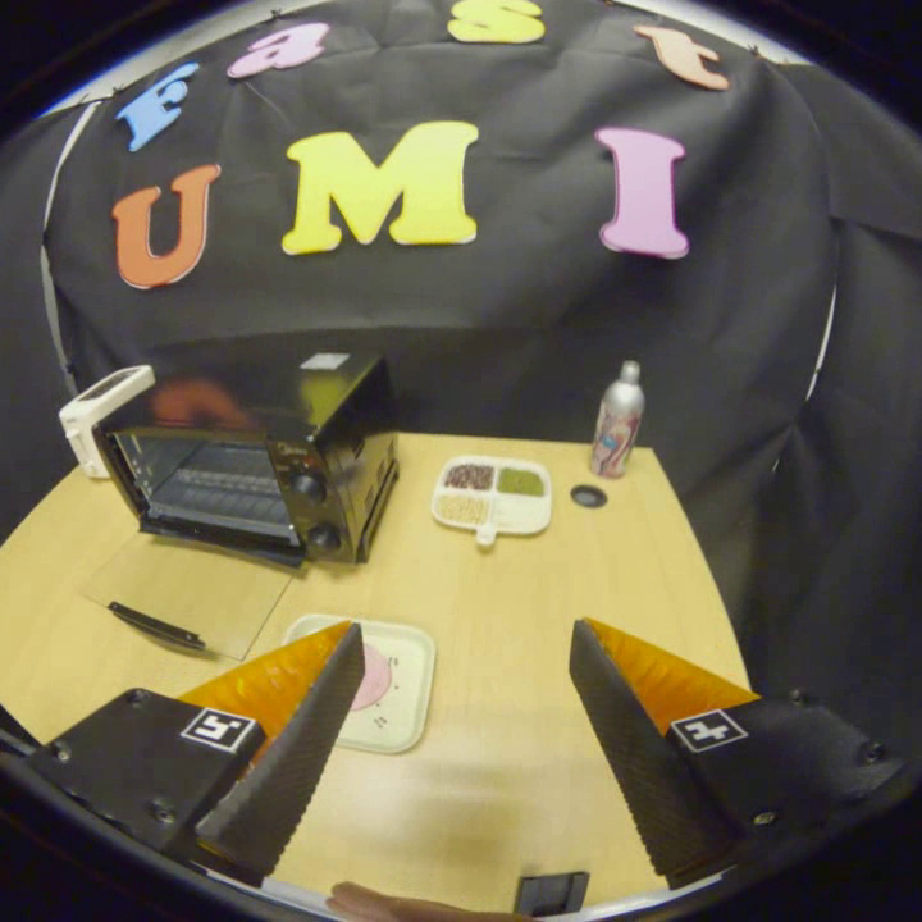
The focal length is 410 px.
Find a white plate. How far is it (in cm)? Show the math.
Position in the image: (515, 514)
Edge pixels: (433, 497), (551, 506)
Apparent size = √((551 − 433)² + (506 − 497)²) = 118 px
Real size ≈ 16.2 cm
Depth = focal length × real size ÷ apparent size = 410 × 16.2 ÷ 118 = 56.3 cm
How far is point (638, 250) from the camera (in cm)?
56.8
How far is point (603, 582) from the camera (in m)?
0.45
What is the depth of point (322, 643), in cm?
12.4
